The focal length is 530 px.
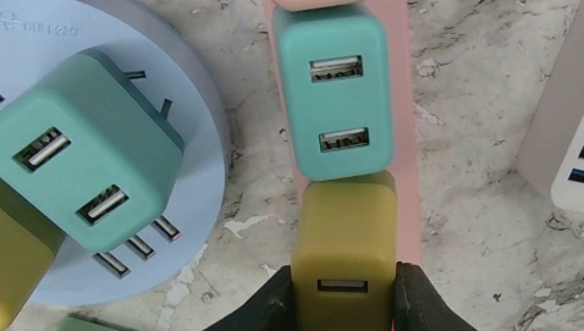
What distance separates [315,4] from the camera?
0.398 ft

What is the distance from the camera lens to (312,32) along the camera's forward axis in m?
0.123

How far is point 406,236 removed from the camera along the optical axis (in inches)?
7.89

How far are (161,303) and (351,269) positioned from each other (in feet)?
0.461

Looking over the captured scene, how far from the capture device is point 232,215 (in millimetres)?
224

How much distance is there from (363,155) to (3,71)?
10.9cm

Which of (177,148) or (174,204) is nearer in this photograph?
(177,148)

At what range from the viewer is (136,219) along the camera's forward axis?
13.9 centimetres

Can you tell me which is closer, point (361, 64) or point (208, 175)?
point (361, 64)

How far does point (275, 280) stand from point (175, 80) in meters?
0.076

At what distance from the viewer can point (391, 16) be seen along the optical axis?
0.168 meters

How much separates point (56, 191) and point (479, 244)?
6.99 inches

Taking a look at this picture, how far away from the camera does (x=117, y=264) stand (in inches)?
7.79

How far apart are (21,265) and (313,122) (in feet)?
0.317

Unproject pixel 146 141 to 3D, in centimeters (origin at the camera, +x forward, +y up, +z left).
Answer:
(14.9, 0.6, 3.8)

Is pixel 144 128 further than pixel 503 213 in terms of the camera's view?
No

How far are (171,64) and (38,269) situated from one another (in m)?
0.073

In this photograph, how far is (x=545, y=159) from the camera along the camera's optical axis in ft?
0.651

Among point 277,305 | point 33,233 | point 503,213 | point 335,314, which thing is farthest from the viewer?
point 503,213

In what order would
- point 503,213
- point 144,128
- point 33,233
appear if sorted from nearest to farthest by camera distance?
point 144,128, point 33,233, point 503,213

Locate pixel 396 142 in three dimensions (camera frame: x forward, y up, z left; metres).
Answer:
(0.184, 0.008, -0.037)

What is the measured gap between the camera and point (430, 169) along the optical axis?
0.720 ft

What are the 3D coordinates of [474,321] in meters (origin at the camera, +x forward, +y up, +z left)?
(0.255, -0.080, -0.093)
